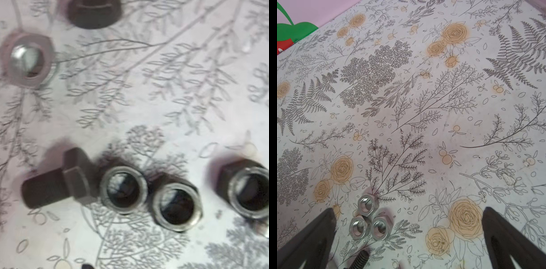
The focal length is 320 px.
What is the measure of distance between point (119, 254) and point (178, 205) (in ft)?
0.12

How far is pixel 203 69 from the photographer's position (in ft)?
0.51

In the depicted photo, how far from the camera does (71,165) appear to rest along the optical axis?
136 mm

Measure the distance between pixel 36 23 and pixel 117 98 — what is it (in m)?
0.05

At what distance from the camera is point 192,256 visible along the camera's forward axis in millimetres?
166

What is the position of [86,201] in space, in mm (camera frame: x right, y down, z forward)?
(-23, 28, 144)

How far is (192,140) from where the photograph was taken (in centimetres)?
15.9

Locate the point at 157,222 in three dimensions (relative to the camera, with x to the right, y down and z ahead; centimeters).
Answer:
(0.7, 3.5, 15.3)

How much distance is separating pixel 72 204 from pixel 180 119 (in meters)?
0.06

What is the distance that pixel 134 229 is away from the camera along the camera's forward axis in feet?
0.53

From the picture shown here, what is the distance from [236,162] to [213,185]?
0.045 feet

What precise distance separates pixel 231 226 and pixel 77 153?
0.250 feet

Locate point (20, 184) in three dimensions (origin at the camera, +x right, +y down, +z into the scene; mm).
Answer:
(-56, 24, 150)

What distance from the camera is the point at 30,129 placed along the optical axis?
5.82 inches

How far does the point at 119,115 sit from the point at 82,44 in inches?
1.41

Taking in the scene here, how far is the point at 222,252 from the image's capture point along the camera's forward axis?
168 mm

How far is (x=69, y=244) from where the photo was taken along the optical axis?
6.20 inches

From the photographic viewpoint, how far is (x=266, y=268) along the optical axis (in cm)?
17.1
